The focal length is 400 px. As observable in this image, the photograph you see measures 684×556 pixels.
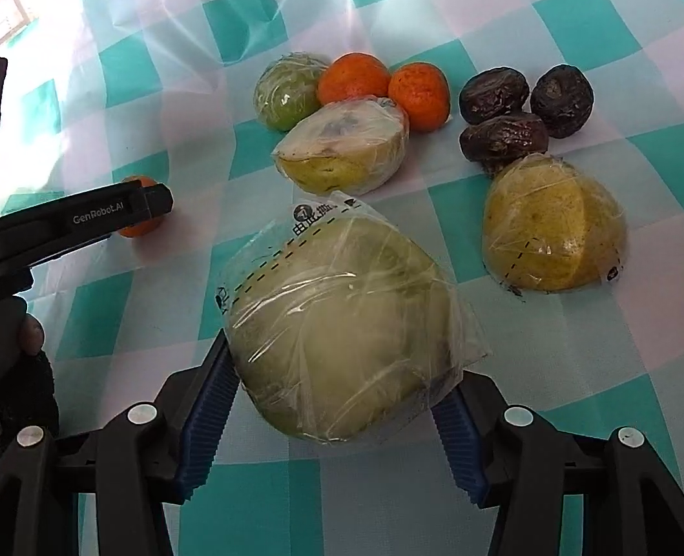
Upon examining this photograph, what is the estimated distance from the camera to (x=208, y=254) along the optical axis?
0.200 m

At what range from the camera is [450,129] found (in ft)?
0.657

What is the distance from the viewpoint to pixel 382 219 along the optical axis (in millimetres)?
109

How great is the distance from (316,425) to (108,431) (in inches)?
1.90

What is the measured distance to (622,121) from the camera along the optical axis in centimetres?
16.3

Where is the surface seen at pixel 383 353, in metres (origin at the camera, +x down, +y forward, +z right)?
(0.017, 0.090, 0.010)

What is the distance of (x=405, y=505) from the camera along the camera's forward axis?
106 millimetres

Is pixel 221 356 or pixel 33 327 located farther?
pixel 33 327

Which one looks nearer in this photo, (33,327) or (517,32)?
(33,327)

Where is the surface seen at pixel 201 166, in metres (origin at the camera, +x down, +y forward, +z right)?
(-0.077, 0.258, -0.098)

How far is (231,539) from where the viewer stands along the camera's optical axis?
0.112 m

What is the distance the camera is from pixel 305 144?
16.9 centimetres

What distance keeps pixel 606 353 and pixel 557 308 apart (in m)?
0.025

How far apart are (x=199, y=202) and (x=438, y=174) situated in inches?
5.66

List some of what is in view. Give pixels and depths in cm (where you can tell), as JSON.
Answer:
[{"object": "wrapped half-fruit", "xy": [553, 232], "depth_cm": 11.8}, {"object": "worktop", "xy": [682, 25]}]

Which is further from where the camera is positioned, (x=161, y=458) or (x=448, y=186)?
(x=448, y=186)

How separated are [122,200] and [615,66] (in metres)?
0.279

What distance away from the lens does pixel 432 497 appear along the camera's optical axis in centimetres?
10.5
